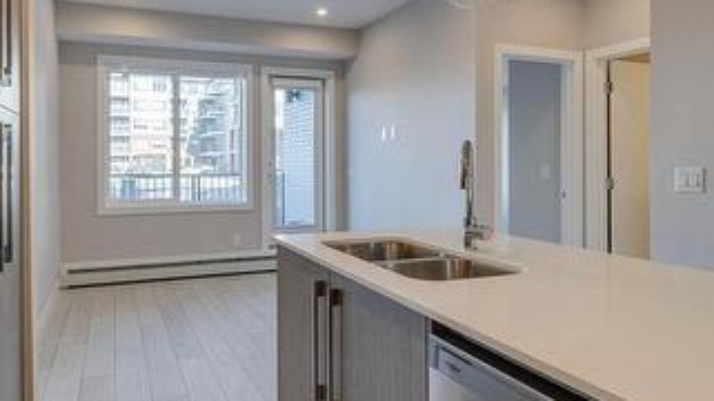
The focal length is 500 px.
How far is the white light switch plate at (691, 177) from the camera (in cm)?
248.6
